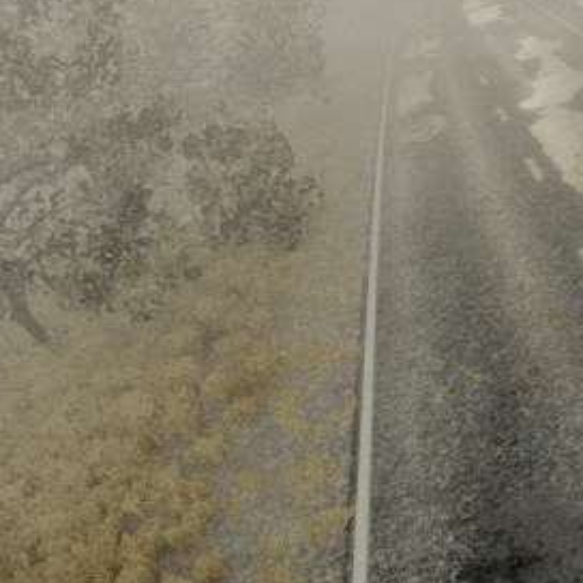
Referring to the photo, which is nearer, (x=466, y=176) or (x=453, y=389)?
(x=453, y=389)

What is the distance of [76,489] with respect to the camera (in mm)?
11063

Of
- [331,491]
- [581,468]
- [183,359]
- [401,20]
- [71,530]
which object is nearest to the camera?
[581,468]

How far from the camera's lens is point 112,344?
52.1 ft

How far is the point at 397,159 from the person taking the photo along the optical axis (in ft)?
64.7

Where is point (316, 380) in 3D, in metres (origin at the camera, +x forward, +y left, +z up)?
(11.17, -0.43, -1.50)

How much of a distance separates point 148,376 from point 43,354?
5217 mm

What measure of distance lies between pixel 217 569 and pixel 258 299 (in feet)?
25.7

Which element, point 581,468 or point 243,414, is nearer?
point 581,468

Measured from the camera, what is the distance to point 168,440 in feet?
37.8

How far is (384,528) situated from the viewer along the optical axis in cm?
729

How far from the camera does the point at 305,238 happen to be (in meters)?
17.7

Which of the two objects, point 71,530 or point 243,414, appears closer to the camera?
point 71,530

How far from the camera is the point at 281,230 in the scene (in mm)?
17159

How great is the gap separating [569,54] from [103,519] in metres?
19.8

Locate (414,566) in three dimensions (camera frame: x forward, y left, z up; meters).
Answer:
(6.61, -1.25, -2.80)

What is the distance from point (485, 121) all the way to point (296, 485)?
13497mm

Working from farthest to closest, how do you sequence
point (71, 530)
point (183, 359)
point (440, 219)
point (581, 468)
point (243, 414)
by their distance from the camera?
point (440, 219) > point (183, 359) > point (243, 414) > point (71, 530) > point (581, 468)

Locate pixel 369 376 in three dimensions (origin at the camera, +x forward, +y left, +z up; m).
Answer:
(10.26, -1.21, -1.32)

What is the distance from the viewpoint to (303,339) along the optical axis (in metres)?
12.6

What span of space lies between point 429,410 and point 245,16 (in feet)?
73.3
